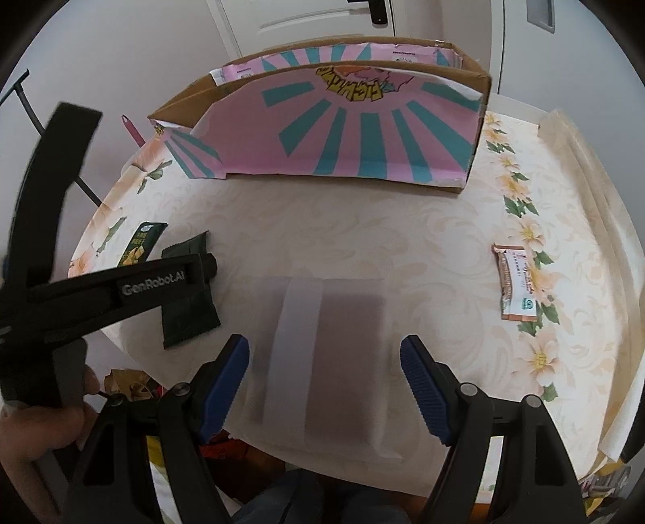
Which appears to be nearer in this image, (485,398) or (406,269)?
(485,398)

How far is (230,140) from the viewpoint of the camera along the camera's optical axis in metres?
0.185

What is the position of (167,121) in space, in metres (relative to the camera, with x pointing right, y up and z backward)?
(-0.157, 0.156, -0.176)

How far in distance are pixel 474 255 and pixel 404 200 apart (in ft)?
0.220

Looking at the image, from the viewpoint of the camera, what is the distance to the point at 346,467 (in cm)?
9.9

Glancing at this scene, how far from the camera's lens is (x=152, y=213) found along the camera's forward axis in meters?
0.246

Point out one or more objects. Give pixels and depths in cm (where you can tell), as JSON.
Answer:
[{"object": "greyish-brown packet", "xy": [326, 358]}, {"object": "tan snack bar", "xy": [515, 282], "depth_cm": 12.3}]

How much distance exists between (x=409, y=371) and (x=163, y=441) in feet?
0.322

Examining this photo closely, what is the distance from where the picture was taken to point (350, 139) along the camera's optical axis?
162 mm

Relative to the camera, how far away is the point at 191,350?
0.146m

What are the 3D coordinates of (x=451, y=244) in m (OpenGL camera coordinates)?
(0.087, 0.021, -0.151)

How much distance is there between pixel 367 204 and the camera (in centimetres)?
18.1

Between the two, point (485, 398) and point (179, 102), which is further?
point (179, 102)

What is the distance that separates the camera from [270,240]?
0.593 ft

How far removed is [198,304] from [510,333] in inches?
8.04

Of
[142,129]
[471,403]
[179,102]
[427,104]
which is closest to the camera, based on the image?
[471,403]

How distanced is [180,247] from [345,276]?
149 mm

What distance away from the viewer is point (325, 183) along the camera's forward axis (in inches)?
7.91
